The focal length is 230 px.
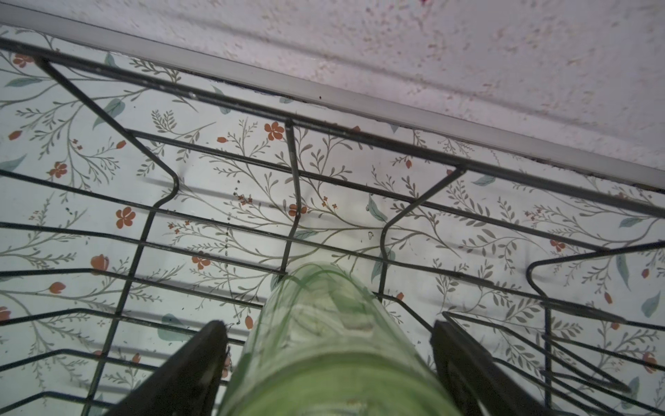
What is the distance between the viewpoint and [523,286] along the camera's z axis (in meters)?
0.221

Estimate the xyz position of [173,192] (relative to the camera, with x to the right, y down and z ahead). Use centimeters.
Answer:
(-13.8, -0.8, 20.5)

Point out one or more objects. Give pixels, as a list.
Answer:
- green tumbler [324,352]

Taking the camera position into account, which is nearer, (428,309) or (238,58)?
(428,309)

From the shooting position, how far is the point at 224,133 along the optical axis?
22.1 centimetres

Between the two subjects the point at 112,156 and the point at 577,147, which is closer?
the point at 112,156

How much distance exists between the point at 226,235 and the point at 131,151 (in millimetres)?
113

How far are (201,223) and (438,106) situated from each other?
26.9 centimetres

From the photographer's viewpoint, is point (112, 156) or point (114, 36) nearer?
point (112, 156)

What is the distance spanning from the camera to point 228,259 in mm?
200

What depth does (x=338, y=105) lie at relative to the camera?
0.242 meters

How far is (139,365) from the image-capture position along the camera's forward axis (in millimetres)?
182

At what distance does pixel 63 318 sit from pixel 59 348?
2.0 cm

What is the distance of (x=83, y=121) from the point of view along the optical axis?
21.1cm

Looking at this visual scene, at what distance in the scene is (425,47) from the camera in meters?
0.208

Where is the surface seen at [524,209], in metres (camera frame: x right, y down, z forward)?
(0.197, 0.007, 0.236)

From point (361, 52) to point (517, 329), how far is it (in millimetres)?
283

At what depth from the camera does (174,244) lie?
0.199 m
